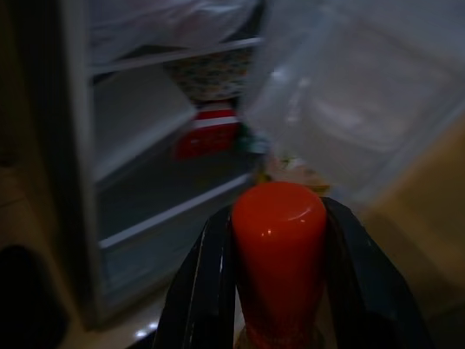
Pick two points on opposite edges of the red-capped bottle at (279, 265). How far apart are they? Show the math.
Physical size ≈ 2.1 cm
Opposite edges: (239, 265), (323, 265)
Apparent size = 323 − 239 = 84 px
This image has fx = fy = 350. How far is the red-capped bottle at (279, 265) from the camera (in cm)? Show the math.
Distance from the camera = focal length × physical size ÷ apparent size = 350 × 2.1 ÷ 84 = 8.8 cm
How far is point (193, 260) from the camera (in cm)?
7.8
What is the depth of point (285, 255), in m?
0.083
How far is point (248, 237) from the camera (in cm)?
8.3
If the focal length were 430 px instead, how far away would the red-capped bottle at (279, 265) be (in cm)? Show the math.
Distance from the camera = focal length × physical size ÷ apparent size = 430 × 2.1 ÷ 84 = 10.8 cm
